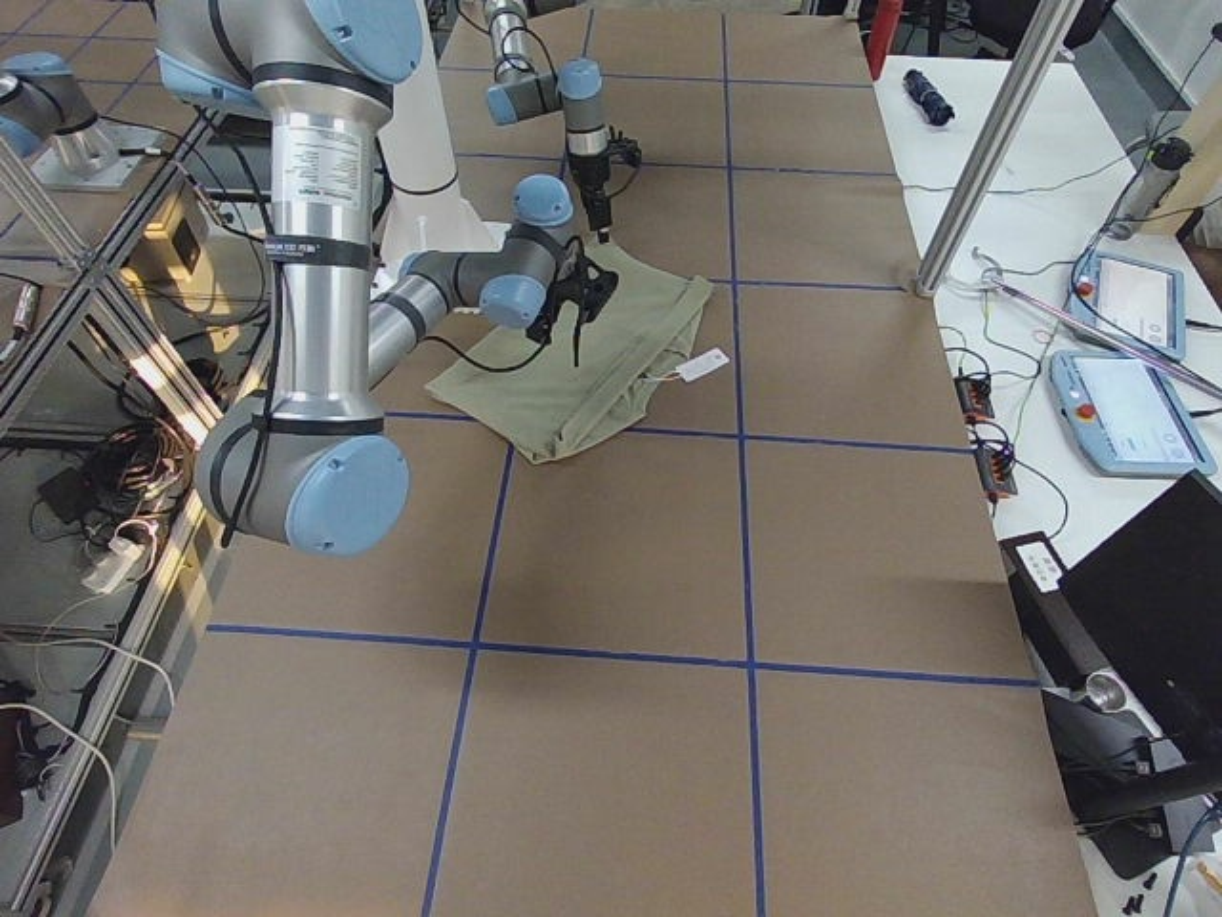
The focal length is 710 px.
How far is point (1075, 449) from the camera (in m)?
1.335
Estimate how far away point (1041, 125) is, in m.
1.987
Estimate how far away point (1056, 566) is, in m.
1.128
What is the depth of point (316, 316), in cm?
61.6
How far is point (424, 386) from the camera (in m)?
1.286
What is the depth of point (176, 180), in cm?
179.5
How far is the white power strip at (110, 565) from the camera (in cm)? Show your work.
Real size ≈ 16.7 cm
Edge pixels: (91, 589), (130, 541)
Apparent size = √((130 - 91)² + (589 - 541)²) = 62 px
Distance from the camera = focal length × real size / apparent size = 710 × 16.7 / 62 = 191.2 cm
